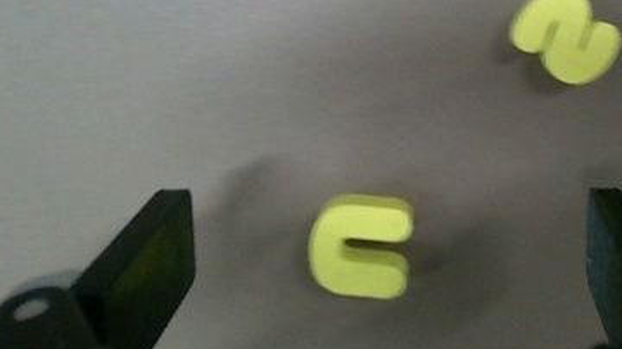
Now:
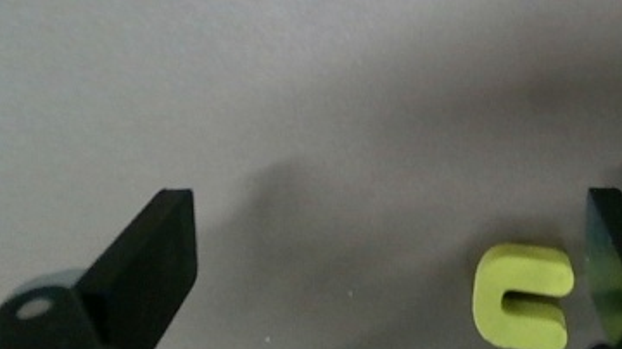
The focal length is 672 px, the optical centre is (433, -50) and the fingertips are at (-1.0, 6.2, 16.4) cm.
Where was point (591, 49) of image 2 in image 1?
[429, 0]
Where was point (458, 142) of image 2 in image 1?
[300, 96]
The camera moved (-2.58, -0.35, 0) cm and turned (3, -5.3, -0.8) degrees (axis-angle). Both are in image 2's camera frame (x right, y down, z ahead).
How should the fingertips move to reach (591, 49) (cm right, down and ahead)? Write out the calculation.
Match in image 1: (429, 0)
Lens distortion: small
Corrected for the turn = (429, 0) rotated by (-3, 5.3, 0.8) degrees = (491, 36)
Parallax in x = 491 - 591 = -100 px
Pixels from centre = 491 - 433 = 58 px
Depth = (focal length * move right - pixels from centre * move ahead) / parallax = (672 * (-2.58) - 58 * 0) / (-100) = (-1733.76 - 0) / (-100) = -1733.76 / (-100) = 17.3 cm
Right of the camera = (x - centre x) * depth / focal length = (591 - 433) * 17.3 / 672 = 4.1 cm
Down from the camera = (y - centre y) * depth / focal length = (49 - (-50)) * 17.3 / 672 = 2.5 cm
Offset = (right, down, depth) - fingertips = (4.1, 2.5, 17.3) - (-1.0, 6.2, 16.4) = (5.1, -3.7, 0.9) cm
Between the fingers? no
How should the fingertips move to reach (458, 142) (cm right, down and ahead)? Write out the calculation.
Match in image 1: (300, 96)
Lens distortion: small
Corrected for the turn = (300, 96) rotated by (-3, 5.3, 0.8) degrees = (360, 130)
Parallax in x = 360 - 458 = -98 px
Pixels from centre = 360 - 433 = -73 px
Depth = (focal length * move right - pixels from centre * move ahead) / parallax = (672 * (-2.58) - (-73) * 0) / (-98) = (-1733.76 - 0) / (-98) = -1733.76 / (-98) = 17.7 cm
Right of the camera = (x - centre x) * depth / focal length = (458 - 433) * 17.7 / 672 = 0.7 cm
Down from the camera = (y - centre y) * depth / focal length = (142 - (-50)) * 17.7 / 672 = 5.1 cm
Offset = (right, down, depth) - fingertips = (0.7, 5.1, 17.7) - (-1.0, 6.2, 16.4) = (1.7, -1.1, 1.3) cm
Between the fingers? maybe
